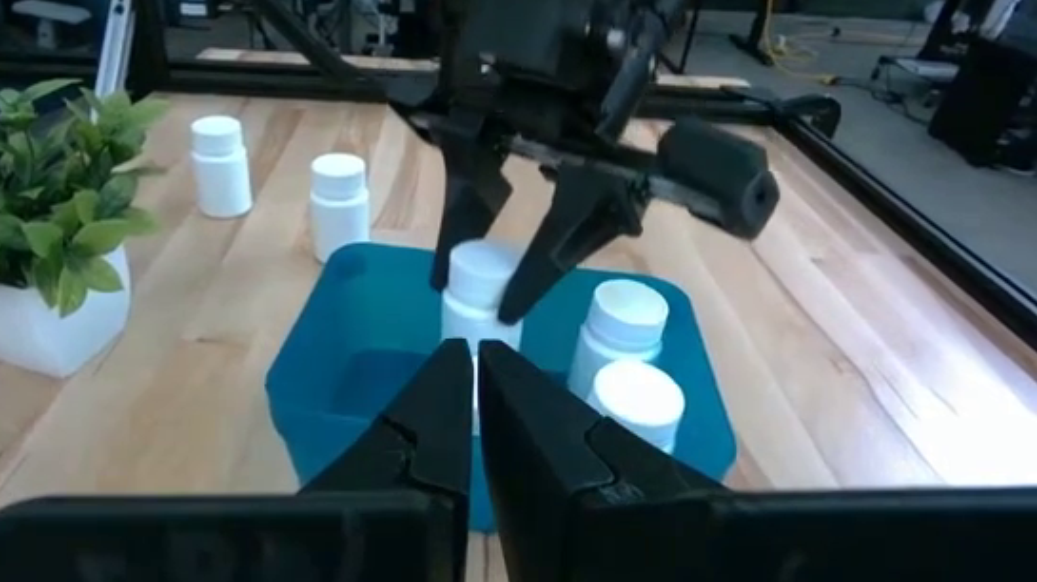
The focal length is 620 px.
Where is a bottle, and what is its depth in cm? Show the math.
Pixel: (337, 172)
Opposite edges: (311, 208), (368, 208)
Size in pixels = 368 − 311 = 57 px
Real size ≈ 3.8 cm
Depth = focal length × real size ÷ size in pixels = 620 × 3.8 ÷ 57 = 41.3 cm
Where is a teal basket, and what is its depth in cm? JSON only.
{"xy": [358, 347], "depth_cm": 36.2}
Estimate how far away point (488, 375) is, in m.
0.091
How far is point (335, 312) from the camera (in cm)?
33.2
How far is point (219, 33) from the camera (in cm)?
174.1
